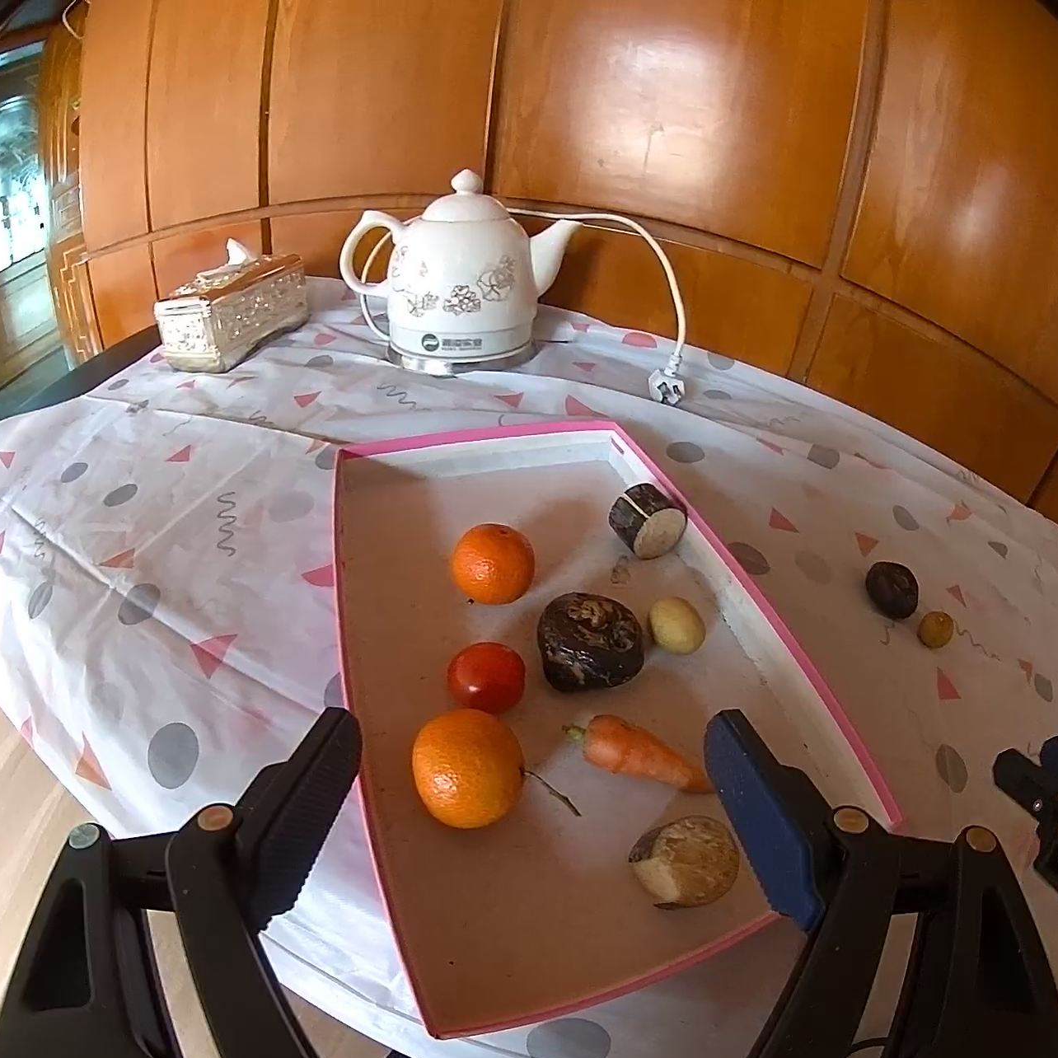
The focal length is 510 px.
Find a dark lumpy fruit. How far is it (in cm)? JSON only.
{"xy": [890, 585], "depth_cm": 26.6}
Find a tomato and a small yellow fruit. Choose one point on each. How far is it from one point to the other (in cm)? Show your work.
Tomato: pixel (487, 675), depth ≈ 18.8 cm
Small yellow fruit: pixel (675, 623), depth ≈ 21.7 cm
Difference across the image ≈ 8.2 cm
Depth difference = 21.7 - 18.8 = 2.9 cm
Total distance = sqrt(difference across the image^2 + depth difference^2) = sqrt(8.2^2 + 2.9^2) = 8.7 cm
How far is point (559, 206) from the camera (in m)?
0.442
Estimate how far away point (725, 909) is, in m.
0.146
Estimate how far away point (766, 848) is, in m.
0.073
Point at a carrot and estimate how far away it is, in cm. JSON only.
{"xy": [615, 746], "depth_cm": 17.4}
